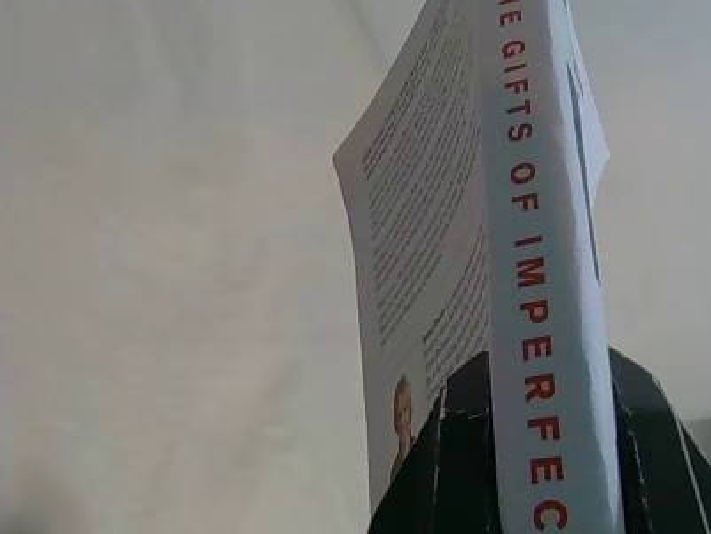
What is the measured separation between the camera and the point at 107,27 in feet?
1.63

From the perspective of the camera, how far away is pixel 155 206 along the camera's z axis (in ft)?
1.61

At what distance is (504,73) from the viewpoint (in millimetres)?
93

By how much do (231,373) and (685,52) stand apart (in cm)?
64.0

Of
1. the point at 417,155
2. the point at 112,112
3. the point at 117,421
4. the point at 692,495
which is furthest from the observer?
the point at 112,112

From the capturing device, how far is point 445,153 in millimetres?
158

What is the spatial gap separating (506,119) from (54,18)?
433 mm

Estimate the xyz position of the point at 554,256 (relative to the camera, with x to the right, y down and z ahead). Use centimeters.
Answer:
(2.1, -0.1, 7.5)

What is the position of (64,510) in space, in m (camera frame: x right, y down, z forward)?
(-0.138, 0.117, 0.363)

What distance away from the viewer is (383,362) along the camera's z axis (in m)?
0.17

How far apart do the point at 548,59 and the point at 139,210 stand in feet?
1.36

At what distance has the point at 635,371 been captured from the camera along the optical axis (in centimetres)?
7.9

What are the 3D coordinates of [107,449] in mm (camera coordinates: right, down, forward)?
(-129, 96, 398)

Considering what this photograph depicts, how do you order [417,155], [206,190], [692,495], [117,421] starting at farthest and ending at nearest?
[206,190] > [117,421] > [417,155] > [692,495]

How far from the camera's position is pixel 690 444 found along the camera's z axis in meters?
0.07

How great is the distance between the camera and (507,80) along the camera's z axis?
0.09m

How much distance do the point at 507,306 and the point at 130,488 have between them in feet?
1.23

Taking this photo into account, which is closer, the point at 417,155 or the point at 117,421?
the point at 417,155

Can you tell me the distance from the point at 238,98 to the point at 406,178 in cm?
48.0

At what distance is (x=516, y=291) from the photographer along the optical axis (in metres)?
0.07

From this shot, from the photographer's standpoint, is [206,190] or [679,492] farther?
[206,190]

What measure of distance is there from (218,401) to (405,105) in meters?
0.35

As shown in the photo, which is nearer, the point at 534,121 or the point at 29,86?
the point at 534,121
